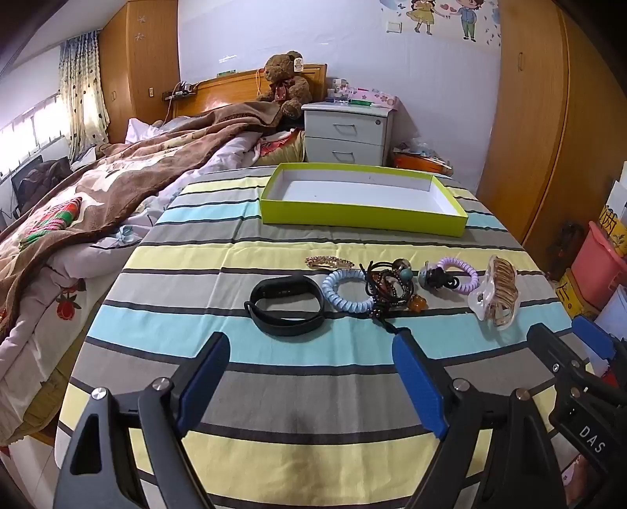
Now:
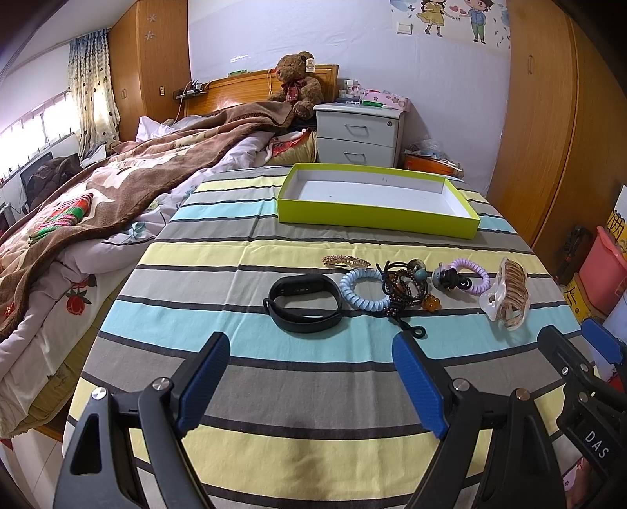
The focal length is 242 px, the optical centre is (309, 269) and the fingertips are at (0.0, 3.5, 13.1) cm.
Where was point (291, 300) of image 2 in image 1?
[273, 302]
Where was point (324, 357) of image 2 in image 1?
[306, 360]
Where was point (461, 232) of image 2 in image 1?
[449, 230]
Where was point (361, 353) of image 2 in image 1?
[344, 356]
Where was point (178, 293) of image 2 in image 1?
[162, 297]
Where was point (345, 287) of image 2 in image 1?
[327, 288]
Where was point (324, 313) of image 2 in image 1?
[307, 315]
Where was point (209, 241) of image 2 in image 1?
[194, 244]
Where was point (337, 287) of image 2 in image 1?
[319, 288]
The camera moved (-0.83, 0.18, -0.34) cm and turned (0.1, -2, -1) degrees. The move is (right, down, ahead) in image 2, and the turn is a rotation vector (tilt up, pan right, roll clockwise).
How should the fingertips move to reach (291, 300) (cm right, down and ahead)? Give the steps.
Match in image 1: (273, 302)
Lens distortion: small
Without the rotation = (273, 302) rotated by (-0.1, 2, 1) degrees = (281, 302)
Disparity in x = 281 - 291 = -10 px
Pixels from centre = 281 - 309 = -28 px
Depth = (focal length * move right - pixels from centre * move ahead) / disparity = (242 * (-0.83) - (-28) * (-0.34)) / (-10) = (-200.86 - 9.52) / (-10) = -210.38 / (-10) = 21.0 cm
Right of the camera = (x - centre x) * depth / focal length = (291 - 309) * 21.0 / 242 = -1.6 cm
Down from the camera = (y - centre y) * depth / focal length = (300 - 269) * 21.0 / 242 = 2.7 cm
Offset = (right, down, depth) - fingertips = (-1.6, 2.7, 21.0) - (0.0, 3.5, 13.1) = (-1.6, -0.8, 7.9) cm
Is that point where the fingertips would close? no
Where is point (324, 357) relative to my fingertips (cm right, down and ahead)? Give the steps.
Match in image 1: (306, 360)
Lens distortion: small
Without the rotation = (306, 360) rotated by (-0.1, 2, 1) degrees = (313, 360)
Disparity in x = 313 - 324 = -11 px
Pixels from centre = 313 - 309 = 4 px
Depth = (focal length * move right - pixels from centre * move ahead) / disparity = (242 * (-0.83) - 4 * (-0.34)) / (-11) = (-200.86 - (-1.36)) / (-11) = -199.5 / (-11) = 18.1 cm
Right of the camera ~ 1.1 cm
Down from the camera ~ 6.9 cm
Offset = (right, down, depth) - fingertips = (1.1, 6.9, 18.1) - (0.0, 3.5, 13.1) = (1.1, 3.4, 5.0) cm
Is that point where the fingertips would close? no
